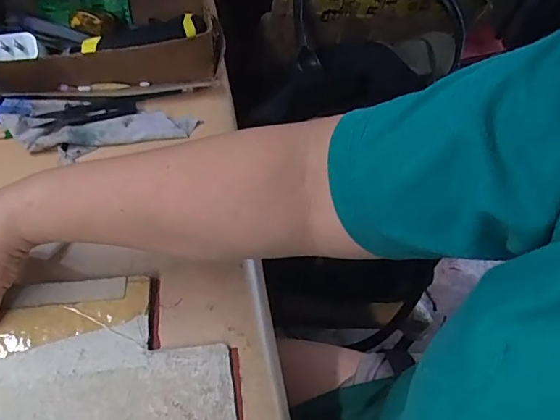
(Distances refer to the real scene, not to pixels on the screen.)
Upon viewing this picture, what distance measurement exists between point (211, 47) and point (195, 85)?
0.143ft

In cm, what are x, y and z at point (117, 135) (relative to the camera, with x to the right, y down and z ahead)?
(-15.9, -7.3, 44.4)

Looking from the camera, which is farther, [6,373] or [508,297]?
[6,373]

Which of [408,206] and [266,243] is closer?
[408,206]

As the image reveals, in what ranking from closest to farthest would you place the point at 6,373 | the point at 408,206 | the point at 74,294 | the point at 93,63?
the point at 408,206 → the point at 6,373 → the point at 74,294 → the point at 93,63

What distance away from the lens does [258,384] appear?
0.323 metres

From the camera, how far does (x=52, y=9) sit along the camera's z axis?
18.93 inches

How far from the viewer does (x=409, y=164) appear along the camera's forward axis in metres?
0.228

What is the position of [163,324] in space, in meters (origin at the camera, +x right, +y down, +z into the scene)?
(-0.087, 0.085, 0.339)

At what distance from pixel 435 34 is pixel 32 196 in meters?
0.646

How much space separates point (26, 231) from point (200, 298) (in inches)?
5.27

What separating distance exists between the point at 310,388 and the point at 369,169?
0.886 ft

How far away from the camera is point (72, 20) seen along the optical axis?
45.8 cm

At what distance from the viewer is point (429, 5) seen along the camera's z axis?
2.269 feet

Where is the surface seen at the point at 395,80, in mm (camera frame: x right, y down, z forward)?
(160, -180, 659)

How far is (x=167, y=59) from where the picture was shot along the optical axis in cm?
47.0

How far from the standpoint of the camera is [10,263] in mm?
288

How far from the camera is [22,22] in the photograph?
449 millimetres

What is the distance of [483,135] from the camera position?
205mm

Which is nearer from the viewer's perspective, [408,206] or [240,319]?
[408,206]

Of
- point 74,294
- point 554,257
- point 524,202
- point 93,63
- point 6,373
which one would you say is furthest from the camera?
point 93,63

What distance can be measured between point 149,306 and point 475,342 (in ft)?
0.762

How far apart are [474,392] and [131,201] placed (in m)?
0.203
